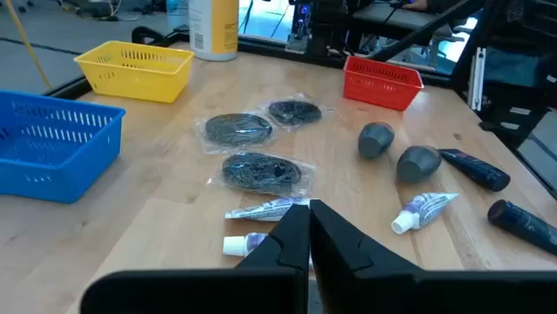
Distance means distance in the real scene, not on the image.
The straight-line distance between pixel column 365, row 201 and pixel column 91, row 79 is 17.3 inches.
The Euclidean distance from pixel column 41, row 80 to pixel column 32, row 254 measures 105.8 inches.
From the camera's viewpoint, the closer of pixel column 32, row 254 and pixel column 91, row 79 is pixel column 32, row 254.
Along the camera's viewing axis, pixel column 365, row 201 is 13.3 inches out.
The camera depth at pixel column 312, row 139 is 16.9 inches.
